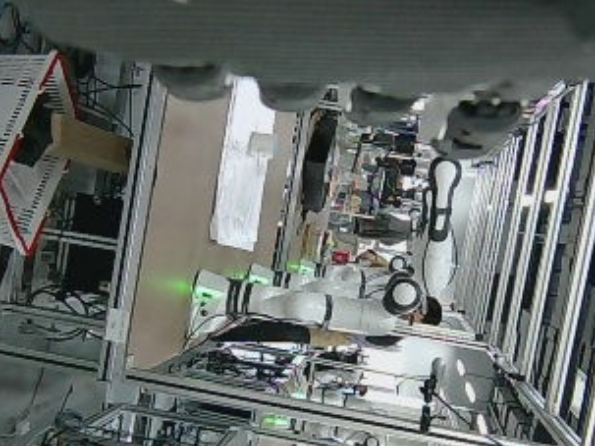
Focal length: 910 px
- is the surface at (171, 77) nearer to camera compared to the surface at (594, 6)
[a] No
[b] Yes
- [a] No
- From the camera, how far is the surface at (295, 24)?
[a] 10.5 centimetres
[b] 4.0 centimetres
[c] 6.5 centimetres
- [a] 10.5 centimetres
- How far does the surface at (364, 36) lie from the point of view of this shot?
[a] 10.5 centimetres
[b] 19.4 centimetres
[c] 35.8 centimetres
[d] 65.9 centimetres
- [a] 10.5 centimetres
- Does the surface at (470, 73) sit beyond the 20 centimetres mark from the camera?
[a] No
[b] Yes
- [a] No
- I'd like the distance from the camera to the surface at (444, 30).
[a] 20.2 centimetres
[b] 28.3 centimetres
[c] 14.4 centimetres
[d] 10.3 centimetres
- [d] 10.3 centimetres
- Tell me how far into the scene the surface at (578, 32) sits, measured from the camera.
[a] 9.4 centimetres
[b] 14.3 centimetres
[c] 21.8 centimetres
- [a] 9.4 centimetres
- Not the pixel distance, the real one: how far is the surface at (578, 32) from the surface at (470, 73) (centimetres)?
- 1.8 centimetres
